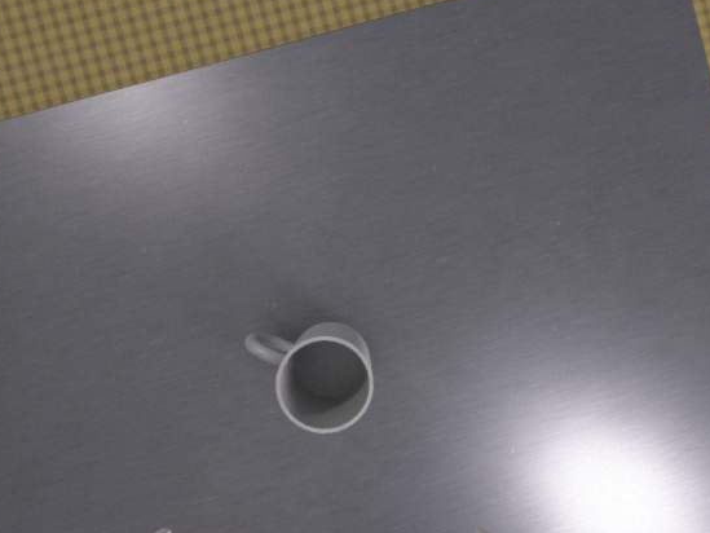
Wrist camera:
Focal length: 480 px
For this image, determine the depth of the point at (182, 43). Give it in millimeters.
approximately 1078mm
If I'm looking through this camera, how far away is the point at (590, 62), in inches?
approximately 17.6in
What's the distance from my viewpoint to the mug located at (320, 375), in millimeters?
approximately 446mm
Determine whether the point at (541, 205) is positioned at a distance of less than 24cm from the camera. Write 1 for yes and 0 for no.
0
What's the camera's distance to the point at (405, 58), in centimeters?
approximately 44.8cm
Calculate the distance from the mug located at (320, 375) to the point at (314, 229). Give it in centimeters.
approximately 13.6cm
